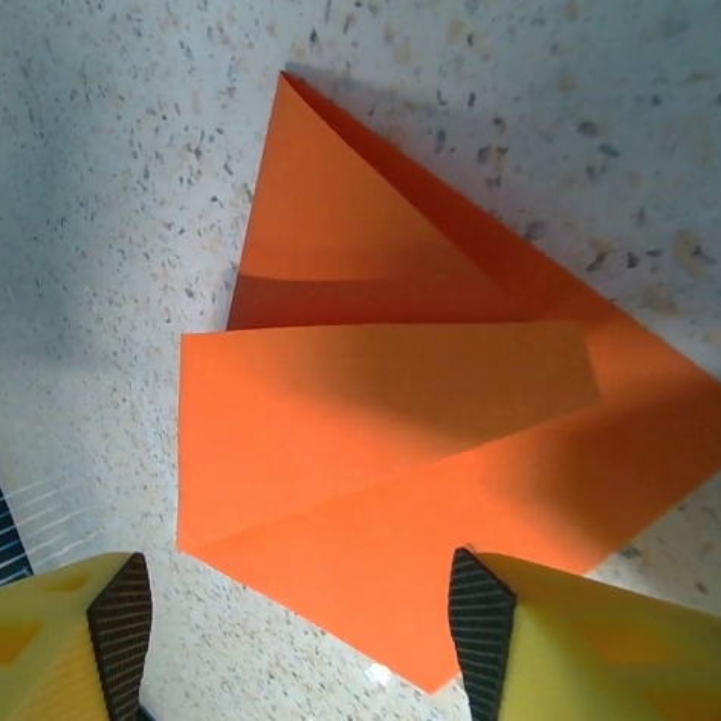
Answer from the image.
The gripper should point straight at the paper at (413, 446). How far must it move in each in-plane direction? [meters] Round it.
Answer: 0.02 m right, then 0.01 m up
Is the paper at (413, 446) still farther away than 0.01 m along the line the tool tip is pointing? Return a boolean.
Answer: True
